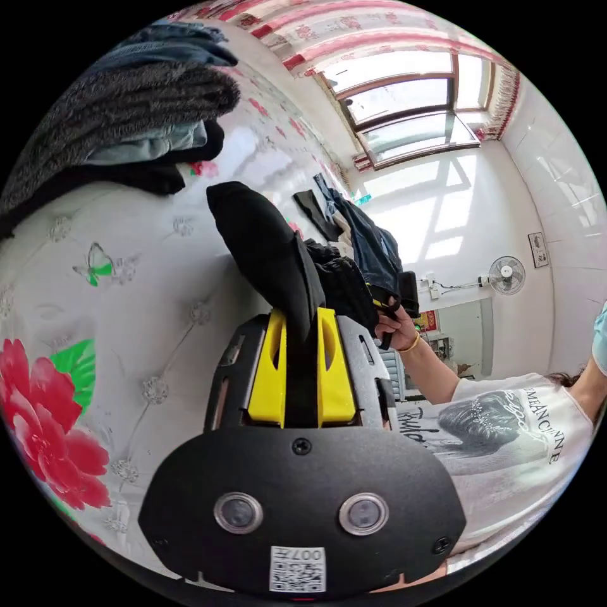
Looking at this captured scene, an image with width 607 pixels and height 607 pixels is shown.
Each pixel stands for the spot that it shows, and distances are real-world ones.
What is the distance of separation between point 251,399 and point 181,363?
20.1 centimetres

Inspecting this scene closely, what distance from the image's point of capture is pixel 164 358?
0.182 m

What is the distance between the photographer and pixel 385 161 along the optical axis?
61.56 inches

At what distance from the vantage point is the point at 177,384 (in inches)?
7.39

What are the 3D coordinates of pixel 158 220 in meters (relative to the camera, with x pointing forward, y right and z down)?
(0.196, -0.223, -0.134)

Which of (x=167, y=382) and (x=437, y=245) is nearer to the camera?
(x=167, y=382)

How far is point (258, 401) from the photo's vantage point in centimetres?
6.5

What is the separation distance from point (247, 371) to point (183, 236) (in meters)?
0.272

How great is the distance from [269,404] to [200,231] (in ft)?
1.021

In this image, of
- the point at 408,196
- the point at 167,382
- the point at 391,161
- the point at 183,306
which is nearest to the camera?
the point at 167,382

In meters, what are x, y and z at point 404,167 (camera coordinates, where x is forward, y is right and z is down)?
(1.699, 1.343, -1.893)

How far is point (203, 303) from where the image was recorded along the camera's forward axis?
0.814ft

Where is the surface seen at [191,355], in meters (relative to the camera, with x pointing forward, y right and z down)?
(0.216, -0.158, 0.064)

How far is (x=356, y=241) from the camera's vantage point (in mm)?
962

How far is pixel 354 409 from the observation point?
0.063 m

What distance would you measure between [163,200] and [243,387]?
32.2 centimetres

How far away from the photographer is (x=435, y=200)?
65.77 inches

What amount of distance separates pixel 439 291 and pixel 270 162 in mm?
2396

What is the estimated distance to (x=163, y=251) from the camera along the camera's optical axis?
20.3 centimetres

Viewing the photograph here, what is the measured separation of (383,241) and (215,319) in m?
1.221

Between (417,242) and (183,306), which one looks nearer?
(183,306)

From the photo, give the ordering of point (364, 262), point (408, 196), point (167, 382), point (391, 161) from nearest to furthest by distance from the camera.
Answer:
1. point (167, 382)
2. point (364, 262)
3. point (391, 161)
4. point (408, 196)

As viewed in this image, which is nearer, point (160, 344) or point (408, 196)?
point (160, 344)
